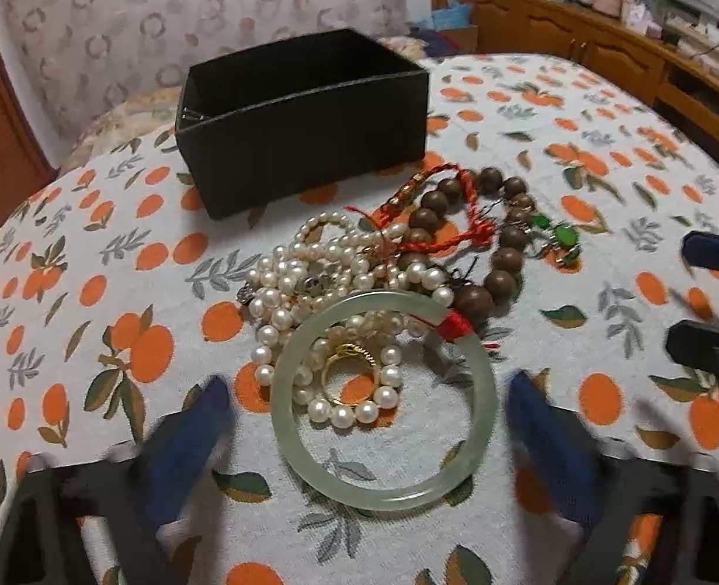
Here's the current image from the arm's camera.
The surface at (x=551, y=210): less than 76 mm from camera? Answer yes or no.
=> no
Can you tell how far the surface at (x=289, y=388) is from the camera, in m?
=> 0.109 m
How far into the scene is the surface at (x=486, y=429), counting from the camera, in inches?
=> 4.2 in
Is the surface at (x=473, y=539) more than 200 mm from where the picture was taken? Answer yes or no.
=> no
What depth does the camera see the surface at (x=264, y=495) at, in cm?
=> 10.3 cm
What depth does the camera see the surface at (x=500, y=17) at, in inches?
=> 49.9 in
